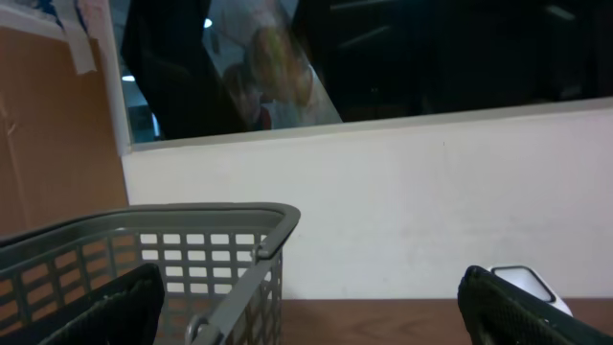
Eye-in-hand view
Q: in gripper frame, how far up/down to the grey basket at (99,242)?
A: down by 195 millimetres
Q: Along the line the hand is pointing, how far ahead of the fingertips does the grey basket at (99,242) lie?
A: approx. 260 millimetres
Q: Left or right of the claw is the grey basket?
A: left
